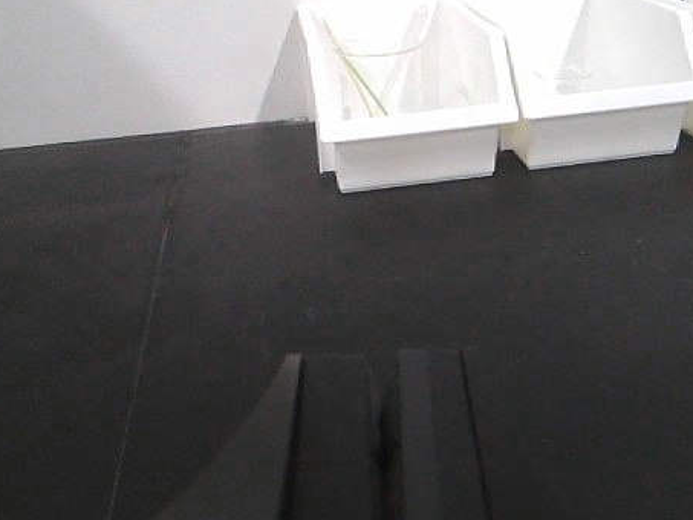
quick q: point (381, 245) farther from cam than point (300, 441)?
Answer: yes
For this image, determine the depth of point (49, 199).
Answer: The camera is separated from point (49, 199) by 646 millimetres.
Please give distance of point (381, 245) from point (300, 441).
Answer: Measured in 3D, the distance from point (381, 245) to point (300, 441) is 432 millimetres.
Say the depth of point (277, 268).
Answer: The camera is separated from point (277, 268) by 511 millimetres.
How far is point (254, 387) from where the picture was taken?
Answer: Point (254, 387) appears at a camera distance of 403 millimetres.
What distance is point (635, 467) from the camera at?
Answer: Point (635, 467) lies at roughly 333 millimetres from the camera.
